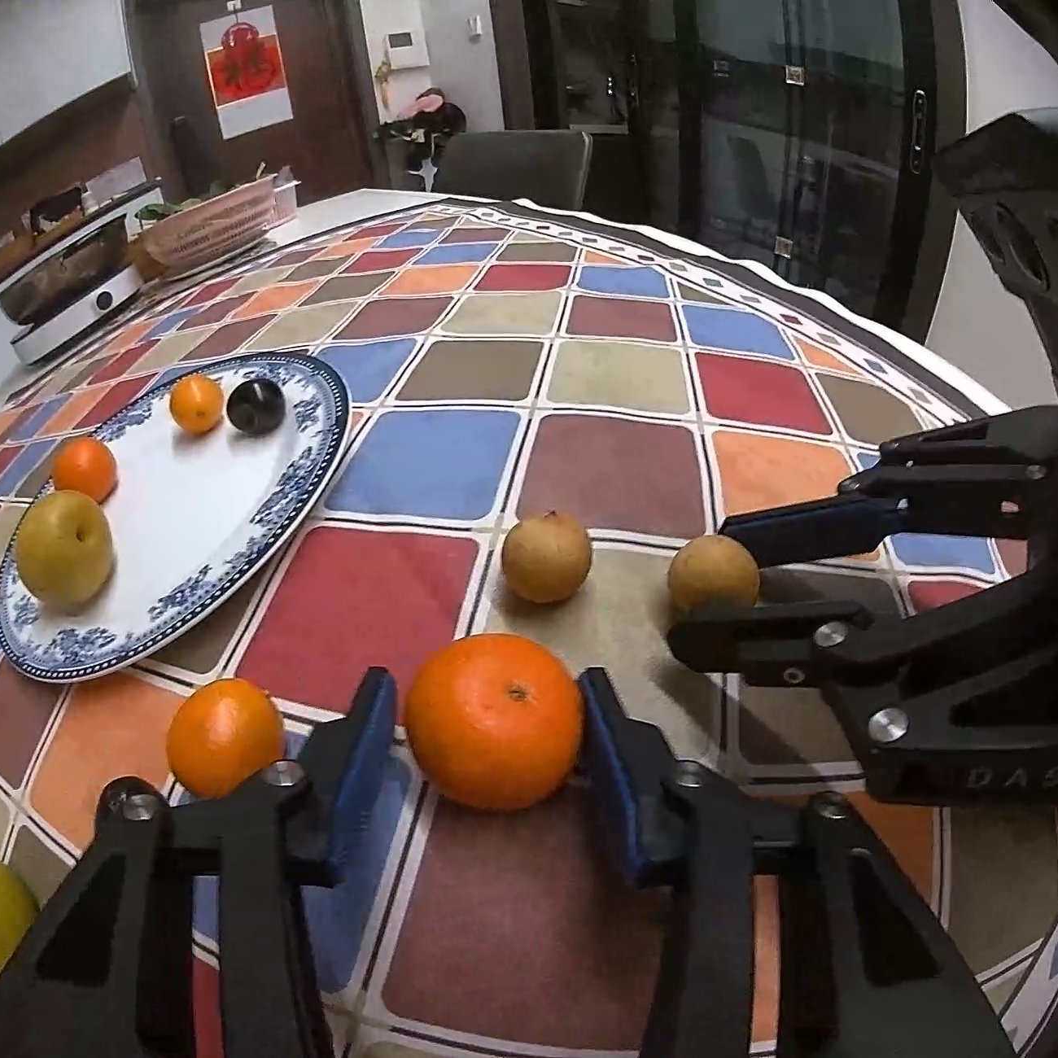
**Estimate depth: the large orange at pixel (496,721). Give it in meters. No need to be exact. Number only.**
0.09

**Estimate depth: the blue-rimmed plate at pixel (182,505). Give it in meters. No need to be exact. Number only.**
0.20

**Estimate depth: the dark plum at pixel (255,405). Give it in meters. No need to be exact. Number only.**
0.21

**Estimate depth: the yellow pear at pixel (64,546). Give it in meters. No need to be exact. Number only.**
0.14

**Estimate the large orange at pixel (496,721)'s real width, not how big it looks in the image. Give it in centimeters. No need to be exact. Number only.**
4

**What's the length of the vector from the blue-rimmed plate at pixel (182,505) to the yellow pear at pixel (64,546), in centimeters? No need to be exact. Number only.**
6

